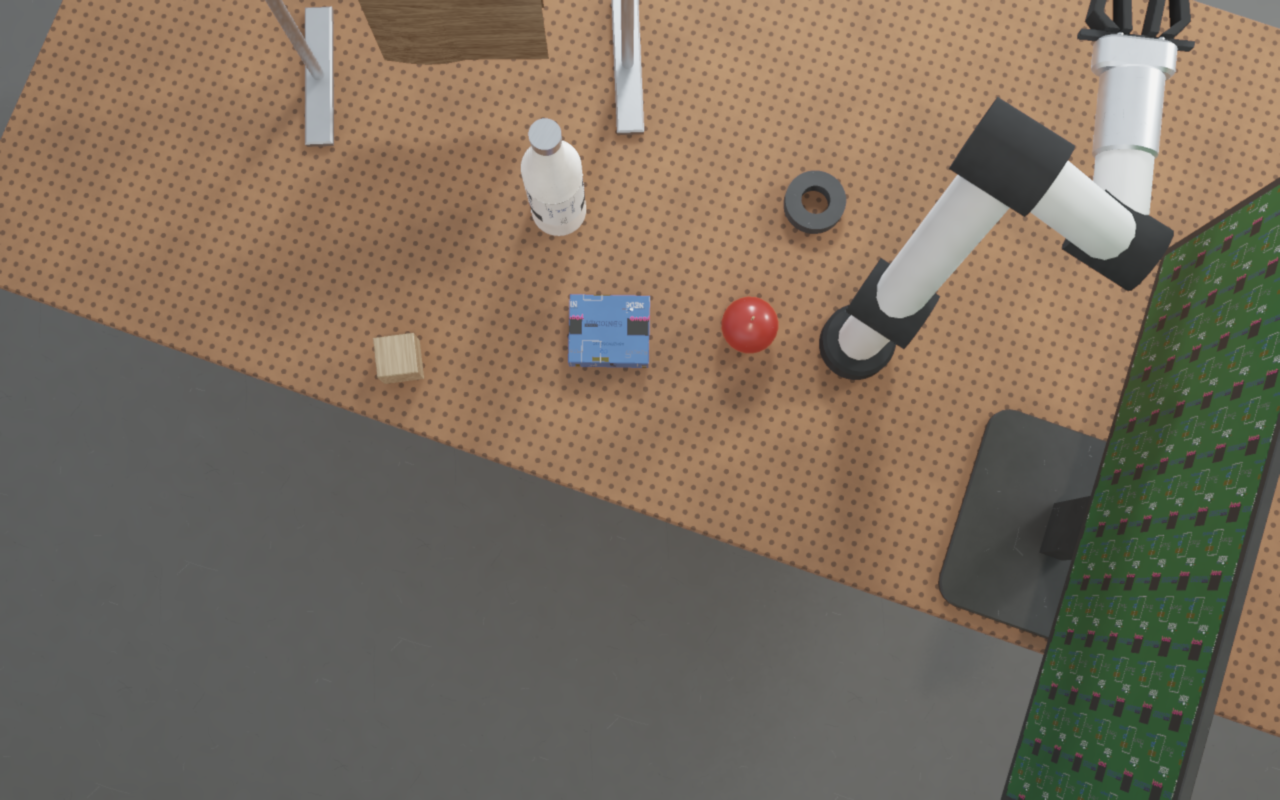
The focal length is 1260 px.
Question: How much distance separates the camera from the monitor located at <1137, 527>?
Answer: 3.4 ft.

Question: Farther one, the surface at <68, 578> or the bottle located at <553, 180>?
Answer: The surface at <68, 578>.

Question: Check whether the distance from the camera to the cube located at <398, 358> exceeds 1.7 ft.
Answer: Yes.

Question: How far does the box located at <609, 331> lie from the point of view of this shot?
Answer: 4.4 ft.

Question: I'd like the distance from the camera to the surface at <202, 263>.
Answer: 4.5 ft.

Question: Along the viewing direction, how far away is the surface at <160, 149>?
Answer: 4.6 ft.

